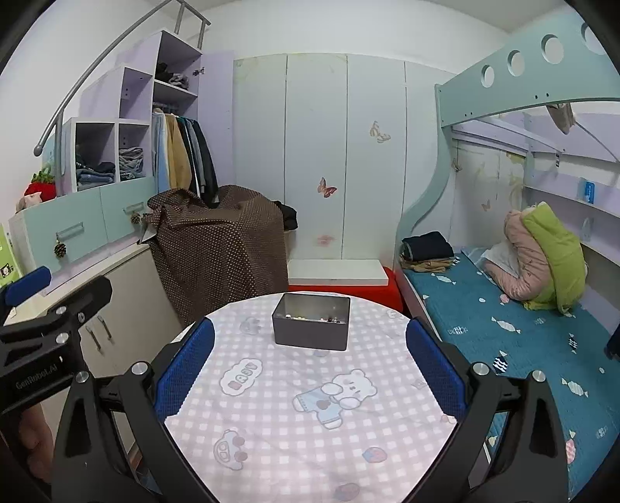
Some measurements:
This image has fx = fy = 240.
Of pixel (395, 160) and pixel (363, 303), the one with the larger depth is pixel (395, 160).
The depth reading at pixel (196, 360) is 0.09 metres.
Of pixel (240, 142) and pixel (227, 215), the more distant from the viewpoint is pixel (240, 142).
